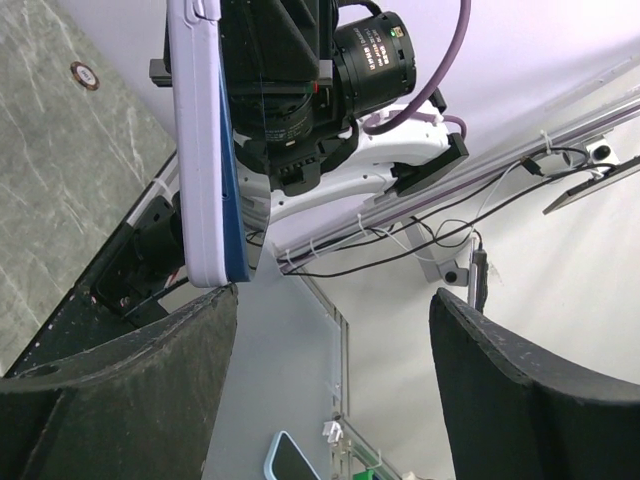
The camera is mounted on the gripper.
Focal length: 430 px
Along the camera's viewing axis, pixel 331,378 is 34 inches out.
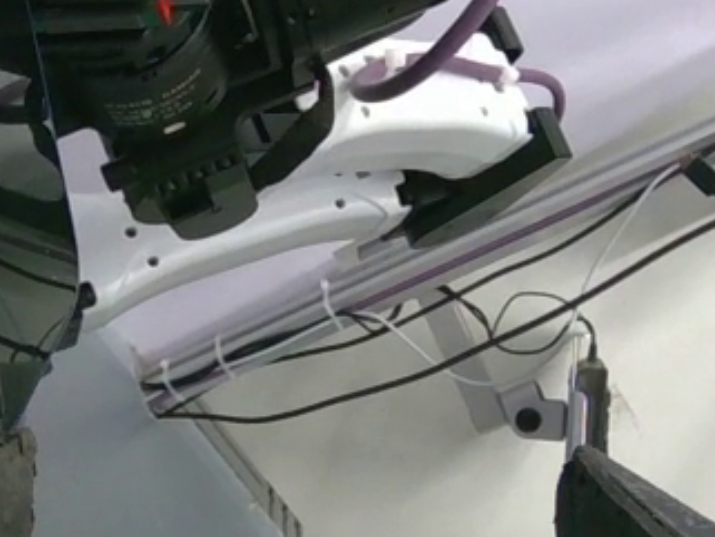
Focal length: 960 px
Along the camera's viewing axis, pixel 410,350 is 35 inches out.
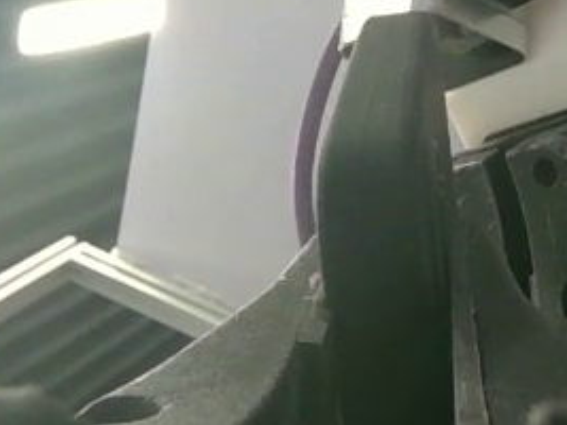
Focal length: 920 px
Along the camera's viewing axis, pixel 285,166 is 36 inches out.
